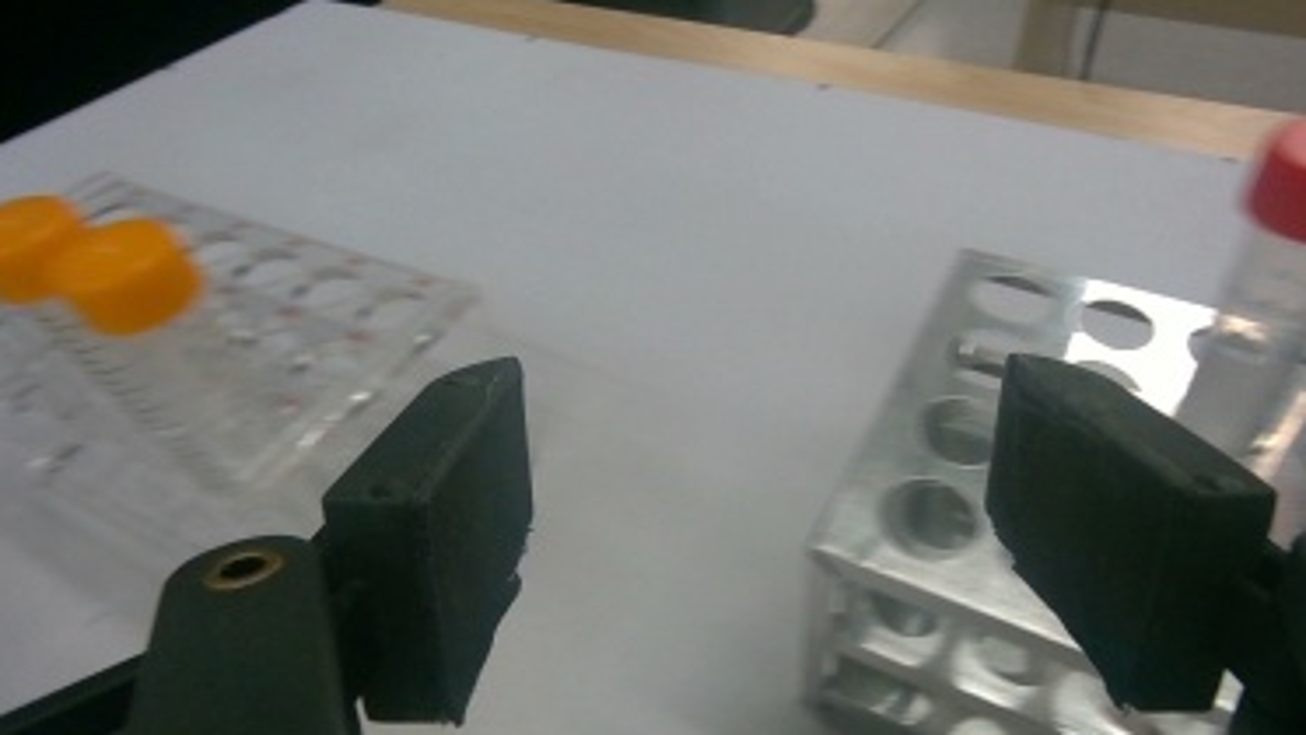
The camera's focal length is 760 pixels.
breadth of the orange cap at 127,278 (meters) = 0.020
the orange cap at 127,278 z distance from camera (meters) = 0.130
